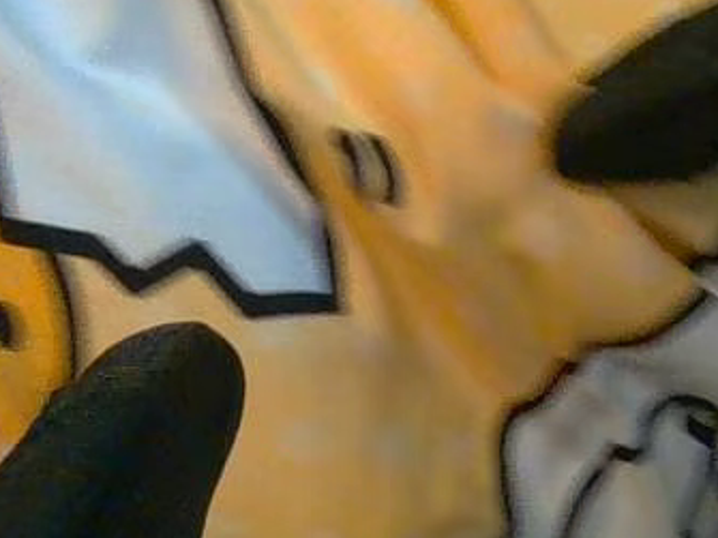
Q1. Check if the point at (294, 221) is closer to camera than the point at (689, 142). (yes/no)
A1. no

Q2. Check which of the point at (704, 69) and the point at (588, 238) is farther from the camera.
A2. the point at (588, 238)

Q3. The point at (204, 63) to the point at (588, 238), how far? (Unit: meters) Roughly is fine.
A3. about 0.11 metres

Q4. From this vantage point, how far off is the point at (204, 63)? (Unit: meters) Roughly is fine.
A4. about 0.23 metres

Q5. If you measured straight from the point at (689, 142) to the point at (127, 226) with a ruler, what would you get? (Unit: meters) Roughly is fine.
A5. about 0.13 metres

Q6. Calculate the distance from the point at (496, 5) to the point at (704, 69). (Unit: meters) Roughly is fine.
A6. about 0.09 metres

